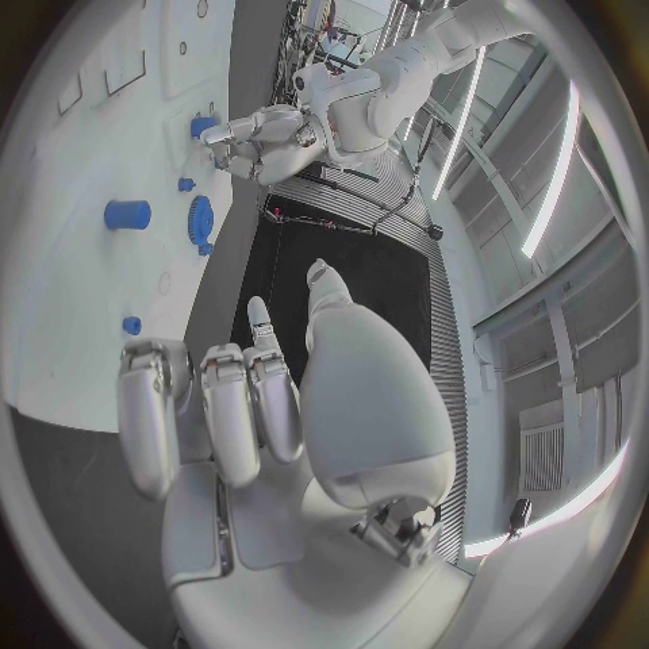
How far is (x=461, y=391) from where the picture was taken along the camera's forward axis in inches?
48.27

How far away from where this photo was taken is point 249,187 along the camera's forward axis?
18.52 inches

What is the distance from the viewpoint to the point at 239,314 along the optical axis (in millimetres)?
852

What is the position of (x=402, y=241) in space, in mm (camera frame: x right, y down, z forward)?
(684, -544, 1337)

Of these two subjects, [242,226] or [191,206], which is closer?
[191,206]

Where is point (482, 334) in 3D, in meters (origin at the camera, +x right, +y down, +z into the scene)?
(1.773, 0.087, 1.503)

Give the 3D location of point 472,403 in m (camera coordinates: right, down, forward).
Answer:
(1.434, 0.589, 1.276)

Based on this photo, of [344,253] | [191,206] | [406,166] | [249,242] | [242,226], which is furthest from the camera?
[406,166]

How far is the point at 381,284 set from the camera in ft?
3.745

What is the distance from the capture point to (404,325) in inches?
44.48

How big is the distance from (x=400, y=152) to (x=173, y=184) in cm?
378.8

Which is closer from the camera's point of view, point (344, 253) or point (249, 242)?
point (249, 242)

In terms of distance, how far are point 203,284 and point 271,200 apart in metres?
0.862

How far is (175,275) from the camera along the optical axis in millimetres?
196

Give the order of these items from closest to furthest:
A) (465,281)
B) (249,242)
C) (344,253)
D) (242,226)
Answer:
(242,226) < (249,242) < (344,253) < (465,281)

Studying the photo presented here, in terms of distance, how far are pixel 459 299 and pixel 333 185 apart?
1.672 m

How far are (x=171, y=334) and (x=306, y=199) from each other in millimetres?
1080

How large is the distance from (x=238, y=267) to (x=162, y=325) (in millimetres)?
402

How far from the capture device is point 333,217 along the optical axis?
1075 mm

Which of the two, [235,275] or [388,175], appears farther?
[388,175]

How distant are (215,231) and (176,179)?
0.522 feet

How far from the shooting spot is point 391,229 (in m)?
1.328

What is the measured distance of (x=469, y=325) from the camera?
1.566 m
